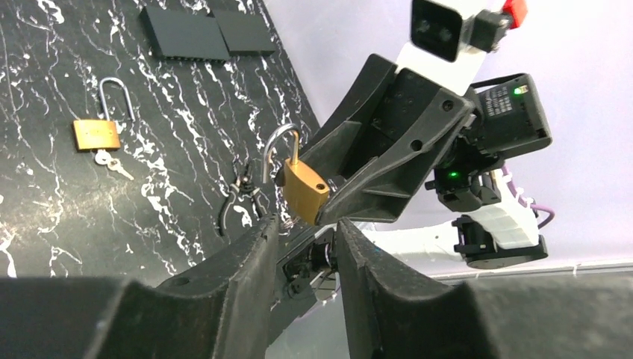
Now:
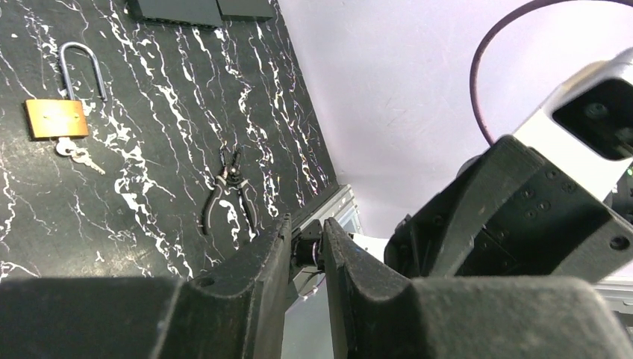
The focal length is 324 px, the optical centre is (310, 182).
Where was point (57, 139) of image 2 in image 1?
[96, 151]
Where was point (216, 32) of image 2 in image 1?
[226, 66]
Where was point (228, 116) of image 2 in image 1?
[239, 134]
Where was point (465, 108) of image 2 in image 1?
hidden
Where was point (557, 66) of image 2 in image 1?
[535, 54]
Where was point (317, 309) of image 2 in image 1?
[338, 312]
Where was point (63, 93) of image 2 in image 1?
[101, 116]
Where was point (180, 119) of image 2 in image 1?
[196, 136]
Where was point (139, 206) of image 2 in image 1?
[163, 208]
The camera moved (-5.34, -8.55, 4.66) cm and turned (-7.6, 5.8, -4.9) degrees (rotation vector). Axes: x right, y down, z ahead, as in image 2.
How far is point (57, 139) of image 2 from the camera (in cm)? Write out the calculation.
Match in image 1: (96, 151)
Lens distortion: small
Without the rotation = (96, 151) rotated by (7.6, -5.8, 4.9) degrees = (44, 81)
Parallax in y = 81 − 139 = -58 px
Pixels from centre = 81 − 182 = -101 px
Depth = (focal length × move down − pixels from centre × move ahead) / parallax = (324 × (-8.55) − (-101) × 4.66) / (-58) = (-2770.2 − (-470.66)) / (-58) = -2299.54 / (-58) = 39.6 cm
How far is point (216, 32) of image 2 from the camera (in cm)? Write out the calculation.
Match in image 1: (226, 66)
Lens distortion: small
Without the rotation = (226, 66) rotated by (7.6, -5.8, 4.9) degrees = (197, 1)
Parallax in y = 1 − 32 = -31 px
Pixels from centre = 1 − 182 = -181 px
Depth = (focal length × move down − pixels from centre × move ahead) / parallax = (324 × (-8.55) − (-181) × 4.66) / (-31) = (-2770.2 − (-843.46)) / (-31) = -1926.74 / (-31) = 62.2 cm
